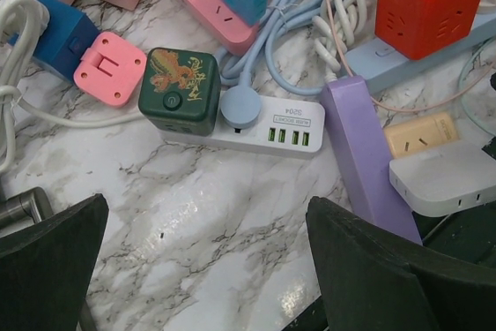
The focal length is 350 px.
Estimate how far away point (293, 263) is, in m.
0.33
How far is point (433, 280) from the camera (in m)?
0.06
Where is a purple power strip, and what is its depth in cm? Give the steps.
Position in the image: (358, 140)
Opposite edges: (342, 175), (391, 157)
Span in pixels = √((391 − 342)² + (175 − 157)²) = 52 px
Physical span ≈ 4.5 cm
Depth = focal length × physical span ÷ span in pixels = 350 × 4.5 ÷ 52 = 30.3 cm
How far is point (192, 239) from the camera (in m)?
0.34
